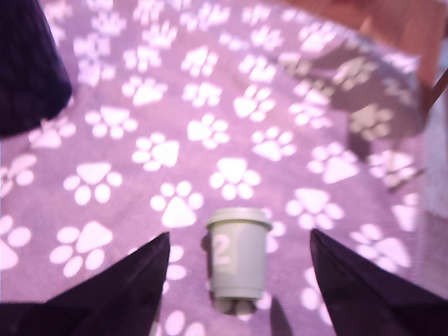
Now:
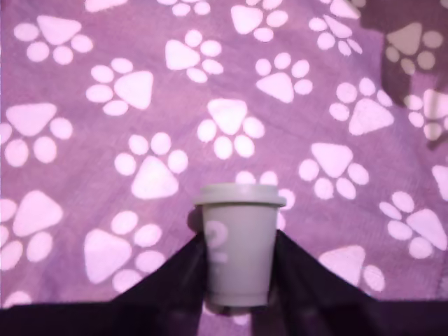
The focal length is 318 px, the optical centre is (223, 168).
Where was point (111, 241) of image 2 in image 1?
hidden
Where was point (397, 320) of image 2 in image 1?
on the gripper
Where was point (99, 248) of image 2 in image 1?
hidden
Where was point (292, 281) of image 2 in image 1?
on the gripper
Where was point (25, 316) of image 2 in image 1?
on the gripper
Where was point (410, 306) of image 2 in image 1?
on the gripper
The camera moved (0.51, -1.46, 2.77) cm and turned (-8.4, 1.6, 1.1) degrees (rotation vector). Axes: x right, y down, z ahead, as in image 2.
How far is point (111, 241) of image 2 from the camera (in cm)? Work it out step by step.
Match in image 1: hidden, so can't triangulate
Estimated depth ≈ 13.0 cm
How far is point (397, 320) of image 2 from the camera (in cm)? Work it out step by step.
Match in image 1: it moves with the camera, so can't triangulate
Estimated depth ≈ 5.3 cm
